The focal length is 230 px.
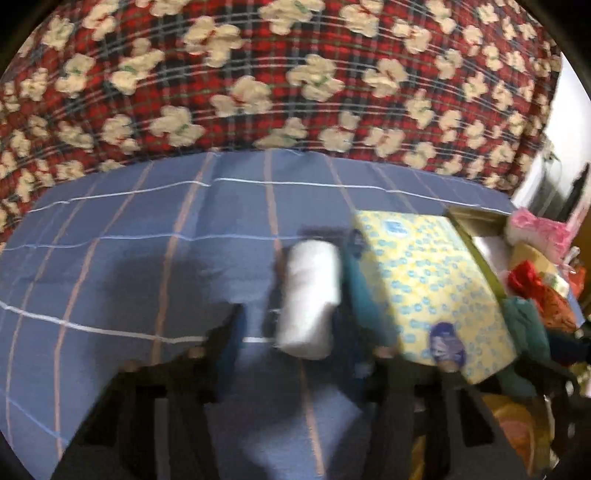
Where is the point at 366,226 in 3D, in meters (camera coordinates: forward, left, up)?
(0.135, -0.048, 0.016)

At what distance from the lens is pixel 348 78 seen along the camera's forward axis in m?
0.236

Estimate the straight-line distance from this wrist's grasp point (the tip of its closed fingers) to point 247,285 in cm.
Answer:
4.1

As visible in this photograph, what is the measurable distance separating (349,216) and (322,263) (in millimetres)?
108

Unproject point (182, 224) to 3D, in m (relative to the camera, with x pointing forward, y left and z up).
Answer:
(0.190, 0.098, 0.026)

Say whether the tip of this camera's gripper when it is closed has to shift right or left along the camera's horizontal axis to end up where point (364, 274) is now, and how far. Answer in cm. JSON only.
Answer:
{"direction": "right", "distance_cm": 4.5}

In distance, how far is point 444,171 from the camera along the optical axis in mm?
395

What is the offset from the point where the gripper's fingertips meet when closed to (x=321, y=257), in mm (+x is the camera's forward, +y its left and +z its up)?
(15, -21, 31)

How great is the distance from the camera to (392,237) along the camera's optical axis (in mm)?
127

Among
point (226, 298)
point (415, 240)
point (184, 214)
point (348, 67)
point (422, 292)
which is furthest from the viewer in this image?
point (348, 67)

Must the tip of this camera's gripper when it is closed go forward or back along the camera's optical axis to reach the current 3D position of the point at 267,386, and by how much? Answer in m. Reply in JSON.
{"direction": "back", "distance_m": 0.020}

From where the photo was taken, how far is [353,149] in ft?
1.122

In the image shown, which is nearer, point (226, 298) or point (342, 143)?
point (226, 298)

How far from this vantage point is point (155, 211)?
0.201m

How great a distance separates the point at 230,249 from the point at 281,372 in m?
0.103

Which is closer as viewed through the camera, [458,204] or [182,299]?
[182,299]

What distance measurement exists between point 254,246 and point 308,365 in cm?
10.3

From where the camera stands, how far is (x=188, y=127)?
0.255 meters

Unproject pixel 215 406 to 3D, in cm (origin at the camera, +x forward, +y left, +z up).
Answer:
(9.8, 4.0, -8.4)

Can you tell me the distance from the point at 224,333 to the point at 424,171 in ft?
1.517

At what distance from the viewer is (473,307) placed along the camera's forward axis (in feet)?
0.309

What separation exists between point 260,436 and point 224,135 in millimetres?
334

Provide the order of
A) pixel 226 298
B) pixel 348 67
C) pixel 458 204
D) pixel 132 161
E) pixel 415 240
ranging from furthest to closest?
pixel 458 204 → pixel 132 161 → pixel 348 67 → pixel 226 298 → pixel 415 240

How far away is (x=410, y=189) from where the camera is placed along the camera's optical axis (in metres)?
0.300

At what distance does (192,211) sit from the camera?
20.5cm

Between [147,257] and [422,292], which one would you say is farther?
[147,257]

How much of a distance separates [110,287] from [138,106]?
243mm
